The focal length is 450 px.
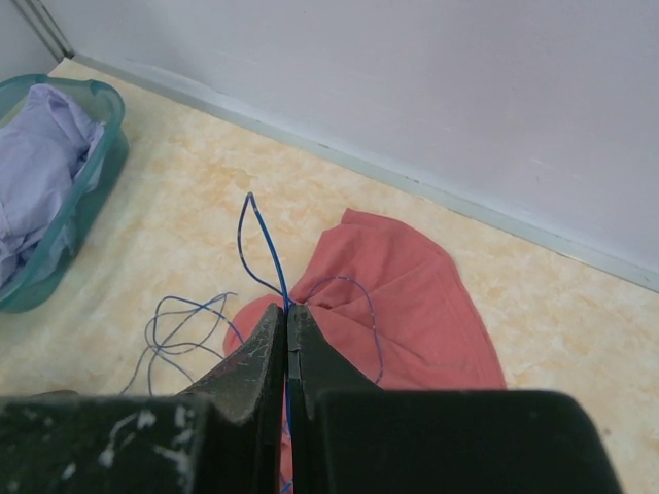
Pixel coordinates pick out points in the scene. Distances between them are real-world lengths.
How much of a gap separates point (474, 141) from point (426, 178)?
99 millimetres

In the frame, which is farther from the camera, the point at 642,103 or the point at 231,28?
the point at 231,28

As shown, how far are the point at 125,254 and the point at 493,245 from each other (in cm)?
47.6

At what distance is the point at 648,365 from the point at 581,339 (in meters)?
0.065

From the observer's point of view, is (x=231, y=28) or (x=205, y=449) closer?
(x=205, y=449)

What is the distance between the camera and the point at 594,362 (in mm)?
481

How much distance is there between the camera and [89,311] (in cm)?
54.9

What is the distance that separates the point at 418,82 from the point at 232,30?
0.256m

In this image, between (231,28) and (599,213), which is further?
(231,28)

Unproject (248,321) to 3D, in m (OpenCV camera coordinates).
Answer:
(-0.088, 0.081, 0.476)

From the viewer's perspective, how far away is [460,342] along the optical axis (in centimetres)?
49.6

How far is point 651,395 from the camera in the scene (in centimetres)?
46.4

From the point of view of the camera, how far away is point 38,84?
0.629 m

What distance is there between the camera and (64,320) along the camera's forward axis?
1.791 feet

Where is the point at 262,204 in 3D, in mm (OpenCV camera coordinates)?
(-93, -58, 603)

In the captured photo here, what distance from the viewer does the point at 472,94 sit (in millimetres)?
467

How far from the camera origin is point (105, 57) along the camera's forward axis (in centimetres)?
77.8

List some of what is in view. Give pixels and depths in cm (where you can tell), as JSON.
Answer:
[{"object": "table", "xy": [173, 205], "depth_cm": 61.5}, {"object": "pink cloth", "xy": [420, 298], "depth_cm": 51.8}, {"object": "cable", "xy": [263, 241]}]
